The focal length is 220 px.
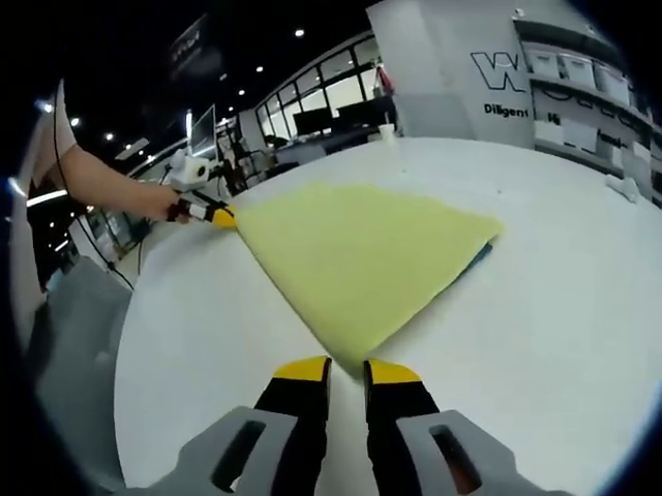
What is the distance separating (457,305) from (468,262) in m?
0.04

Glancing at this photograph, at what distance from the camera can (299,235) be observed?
26.9 centimetres

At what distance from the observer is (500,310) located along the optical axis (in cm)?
12.4

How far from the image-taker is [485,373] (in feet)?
0.31

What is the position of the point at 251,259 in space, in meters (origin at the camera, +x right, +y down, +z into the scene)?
(-0.118, 0.001, 0.265)

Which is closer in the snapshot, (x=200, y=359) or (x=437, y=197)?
(x=200, y=359)

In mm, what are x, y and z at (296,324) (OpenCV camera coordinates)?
(-37, 51, 162)

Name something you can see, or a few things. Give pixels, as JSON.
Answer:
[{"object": "small white scrap", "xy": [621, 186]}]

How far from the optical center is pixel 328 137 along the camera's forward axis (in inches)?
82.49

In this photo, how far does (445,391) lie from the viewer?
95 millimetres

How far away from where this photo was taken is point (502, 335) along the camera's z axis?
0.357 feet

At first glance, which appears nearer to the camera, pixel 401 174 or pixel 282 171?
pixel 401 174

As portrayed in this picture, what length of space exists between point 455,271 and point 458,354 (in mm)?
70

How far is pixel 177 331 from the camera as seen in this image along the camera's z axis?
182mm

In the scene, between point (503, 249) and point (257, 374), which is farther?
point (503, 249)

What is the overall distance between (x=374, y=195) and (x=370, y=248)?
0.14 meters

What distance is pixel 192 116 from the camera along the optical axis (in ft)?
12.22

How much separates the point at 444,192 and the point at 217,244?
0.39 m
